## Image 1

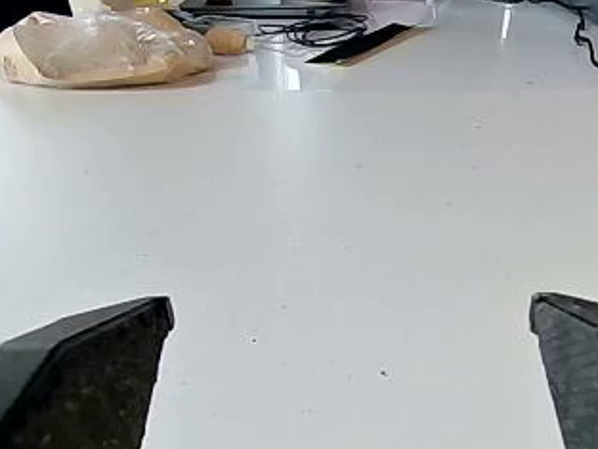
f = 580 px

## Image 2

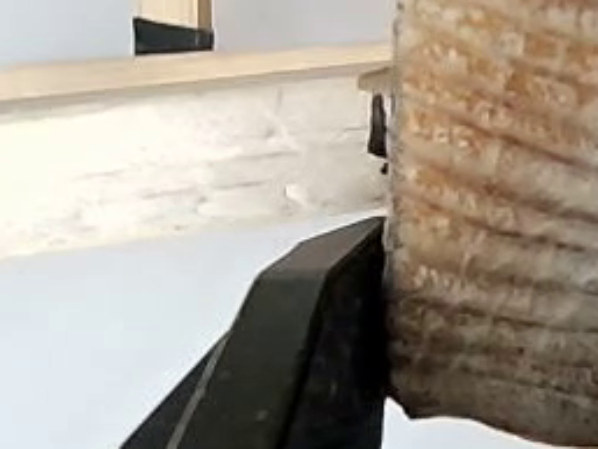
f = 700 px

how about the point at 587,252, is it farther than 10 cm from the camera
no
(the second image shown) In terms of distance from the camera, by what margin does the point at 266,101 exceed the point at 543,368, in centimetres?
2.7 cm
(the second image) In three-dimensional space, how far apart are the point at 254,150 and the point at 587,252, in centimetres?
5.3 cm
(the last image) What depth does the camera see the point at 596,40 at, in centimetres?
6.9 cm
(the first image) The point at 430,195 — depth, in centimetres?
35.2 cm
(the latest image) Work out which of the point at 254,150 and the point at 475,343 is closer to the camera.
the point at 475,343
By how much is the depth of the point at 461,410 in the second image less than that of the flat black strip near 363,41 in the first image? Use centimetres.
59.3 cm
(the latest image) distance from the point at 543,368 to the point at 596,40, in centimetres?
3.9 cm
